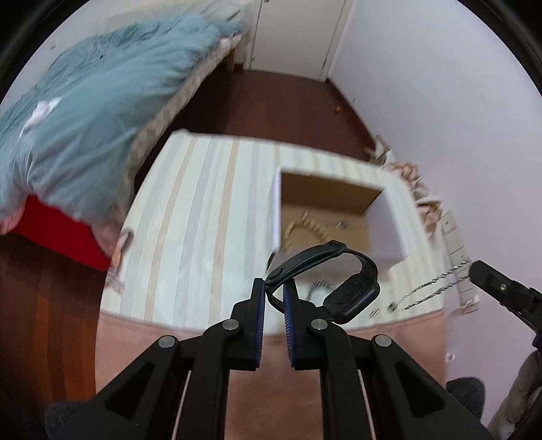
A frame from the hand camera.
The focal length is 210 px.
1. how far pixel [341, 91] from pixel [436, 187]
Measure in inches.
The distance from pixel [341, 91] to pixel [436, 187] is 57.9 in.
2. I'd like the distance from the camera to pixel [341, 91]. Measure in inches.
Along the camera's viewing axis, pixel [341, 91] is 64.3 in out.
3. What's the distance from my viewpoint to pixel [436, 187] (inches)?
The z-distance from the camera to pixel [436, 187] is 28.9 in.
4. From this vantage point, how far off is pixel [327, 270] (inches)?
The depth of pixel [327, 270] is 10.5 in.
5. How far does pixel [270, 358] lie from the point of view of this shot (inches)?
The range from the camera to pixel [270, 358] is 8.4 in.
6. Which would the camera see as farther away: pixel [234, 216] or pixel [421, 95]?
Between pixel [234, 216] and pixel [421, 95], the object deeper in the scene is pixel [421, 95].
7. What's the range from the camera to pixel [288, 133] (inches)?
Pixel [288, 133] sits 46.9 in from the camera.
